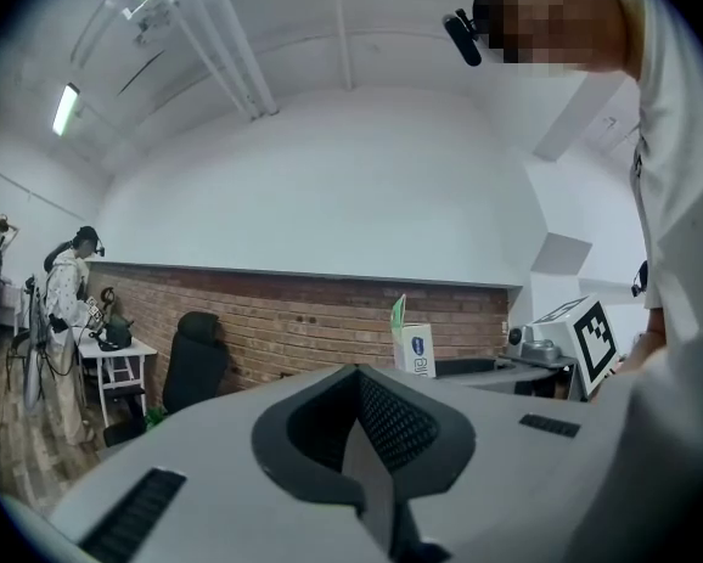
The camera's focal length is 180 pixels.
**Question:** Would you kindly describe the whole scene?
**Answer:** This is a wide-angle view of an indoor room with white upper walls, a low stretch of brick wall and a wood-look floor. A gripper with dark, textured inner surfaces fills the lower centre, and a person in a white top stands close by on the right. On the left, another person wearing a dark cap stands at a small white table.

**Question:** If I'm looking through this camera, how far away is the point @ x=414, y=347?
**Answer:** Roughly 13.1 cm.

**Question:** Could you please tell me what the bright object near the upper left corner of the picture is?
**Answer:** It is a lit ceiling light.

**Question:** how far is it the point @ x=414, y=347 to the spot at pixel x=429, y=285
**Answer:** Roughly 89.0 cm.

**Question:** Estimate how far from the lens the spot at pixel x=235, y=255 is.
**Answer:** Roughly 94.4 cm.

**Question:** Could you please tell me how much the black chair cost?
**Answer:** I'm afraid I can't tell the chair's price from this photo.

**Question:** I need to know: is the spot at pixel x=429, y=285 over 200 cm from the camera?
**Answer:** No.

